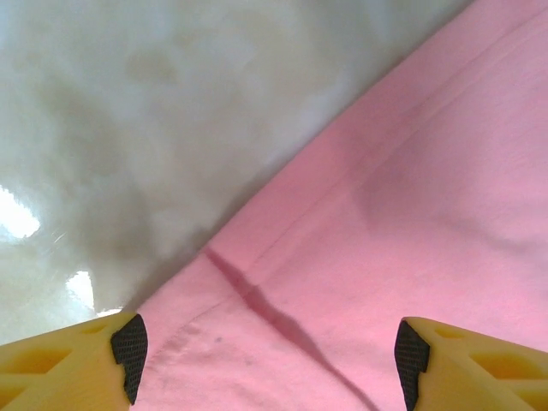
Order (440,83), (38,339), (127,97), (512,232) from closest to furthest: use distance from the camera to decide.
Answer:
(38,339) < (127,97) < (440,83) < (512,232)

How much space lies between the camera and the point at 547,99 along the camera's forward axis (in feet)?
0.43

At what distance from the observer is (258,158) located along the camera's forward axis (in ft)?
0.37

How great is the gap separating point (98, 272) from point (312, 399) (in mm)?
99

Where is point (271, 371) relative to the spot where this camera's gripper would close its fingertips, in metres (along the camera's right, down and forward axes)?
(0.000, 0.029, 0.037)

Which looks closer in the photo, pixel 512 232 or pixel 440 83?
pixel 440 83

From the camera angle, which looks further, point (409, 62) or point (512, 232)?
point (512, 232)

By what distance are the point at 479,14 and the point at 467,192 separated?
0.211ft

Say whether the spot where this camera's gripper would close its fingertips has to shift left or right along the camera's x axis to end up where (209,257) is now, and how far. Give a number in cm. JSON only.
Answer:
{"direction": "left", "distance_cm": 2.1}

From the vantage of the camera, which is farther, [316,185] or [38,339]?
[316,185]

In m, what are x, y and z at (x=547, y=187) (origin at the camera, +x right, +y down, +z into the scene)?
(0.119, -0.009, 0.142)

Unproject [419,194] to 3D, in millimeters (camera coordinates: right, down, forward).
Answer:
(58, -5, 129)

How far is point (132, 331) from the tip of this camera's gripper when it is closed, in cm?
3.7

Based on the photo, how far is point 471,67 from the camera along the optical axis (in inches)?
4.78

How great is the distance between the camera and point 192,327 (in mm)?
120

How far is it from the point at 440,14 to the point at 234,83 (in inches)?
2.98

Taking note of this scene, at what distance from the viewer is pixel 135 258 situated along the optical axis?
0.362 ft

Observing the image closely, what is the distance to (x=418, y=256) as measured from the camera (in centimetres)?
13.5

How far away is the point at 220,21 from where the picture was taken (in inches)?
3.93

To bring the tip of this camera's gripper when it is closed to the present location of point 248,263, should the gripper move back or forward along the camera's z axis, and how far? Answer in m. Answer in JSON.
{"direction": "forward", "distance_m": 0.025}

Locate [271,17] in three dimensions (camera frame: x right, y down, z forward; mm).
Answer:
(1, -59, 103)

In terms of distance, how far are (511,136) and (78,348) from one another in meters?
0.16

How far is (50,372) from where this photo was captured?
6.1 centimetres

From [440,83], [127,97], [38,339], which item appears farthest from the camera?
[440,83]

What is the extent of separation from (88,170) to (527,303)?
0.19 m

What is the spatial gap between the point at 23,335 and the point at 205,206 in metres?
0.07

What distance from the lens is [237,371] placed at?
128 mm
